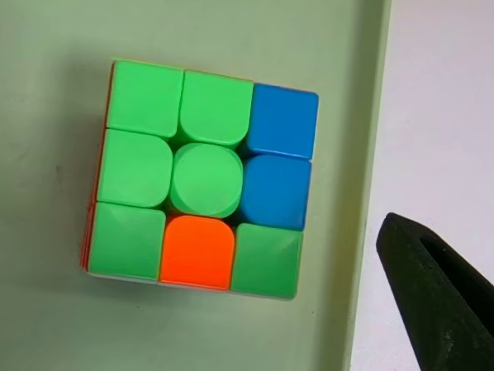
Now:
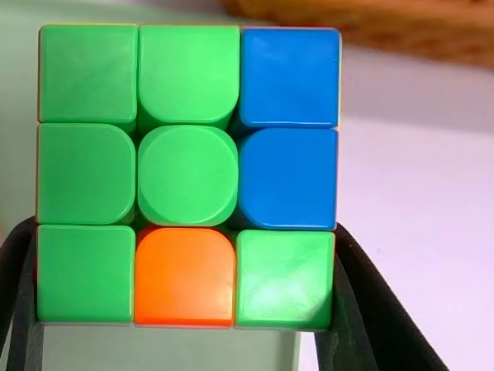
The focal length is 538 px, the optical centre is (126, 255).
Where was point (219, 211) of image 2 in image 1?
moved
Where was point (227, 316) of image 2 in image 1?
moved
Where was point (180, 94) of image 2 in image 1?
moved
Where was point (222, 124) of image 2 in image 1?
moved
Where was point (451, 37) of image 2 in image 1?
out of view
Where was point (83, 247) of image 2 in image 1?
moved
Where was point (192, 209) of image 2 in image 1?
moved
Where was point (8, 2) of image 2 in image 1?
out of view
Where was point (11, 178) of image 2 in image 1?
out of view
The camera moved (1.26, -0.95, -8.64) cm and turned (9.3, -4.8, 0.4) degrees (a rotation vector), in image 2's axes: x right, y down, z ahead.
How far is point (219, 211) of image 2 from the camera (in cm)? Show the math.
Same point in image 1: it moved, so can't triangulate
Depth ~ 10.8 cm
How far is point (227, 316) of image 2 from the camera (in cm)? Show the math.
Same point in image 1: it moved, so can't triangulate
Depth ~ 10.9 cm
